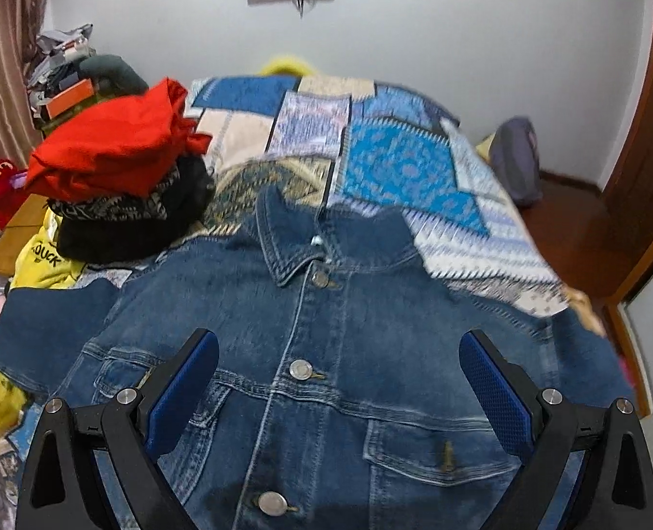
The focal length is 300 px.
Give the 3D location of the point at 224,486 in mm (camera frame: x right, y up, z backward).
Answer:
(-62, -134, -134)

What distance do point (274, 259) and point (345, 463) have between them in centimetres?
19.2

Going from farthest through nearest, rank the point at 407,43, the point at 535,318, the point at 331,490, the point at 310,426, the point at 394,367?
the point at 407,43 > the point at 535,318 > the point at 394,367 > the point at 310,426 > the point at 331,490

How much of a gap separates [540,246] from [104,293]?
4.768ft

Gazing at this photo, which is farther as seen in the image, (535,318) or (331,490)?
(535,318)

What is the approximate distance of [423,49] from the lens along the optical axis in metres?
1.053

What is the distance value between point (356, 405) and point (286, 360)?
0.062 meters

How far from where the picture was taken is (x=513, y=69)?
1012mm

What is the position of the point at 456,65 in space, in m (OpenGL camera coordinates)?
(0.615, 0.945, -1.079)

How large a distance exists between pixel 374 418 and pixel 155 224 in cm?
36.6

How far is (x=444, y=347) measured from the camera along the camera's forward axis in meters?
0.254

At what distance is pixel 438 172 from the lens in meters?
0.504

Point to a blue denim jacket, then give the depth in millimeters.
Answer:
(326, 367), 215 millimeters

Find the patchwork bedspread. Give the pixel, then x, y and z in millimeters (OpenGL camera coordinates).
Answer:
[394,150], at (125, 212, -511)

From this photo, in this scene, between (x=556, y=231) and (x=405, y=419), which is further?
(x=556, y=231)

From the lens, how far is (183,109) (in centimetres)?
39.2

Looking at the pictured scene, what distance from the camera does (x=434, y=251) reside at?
0.367 m

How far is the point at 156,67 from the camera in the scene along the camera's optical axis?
116.2 centimetres

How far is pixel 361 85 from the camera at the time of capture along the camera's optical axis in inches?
26.92
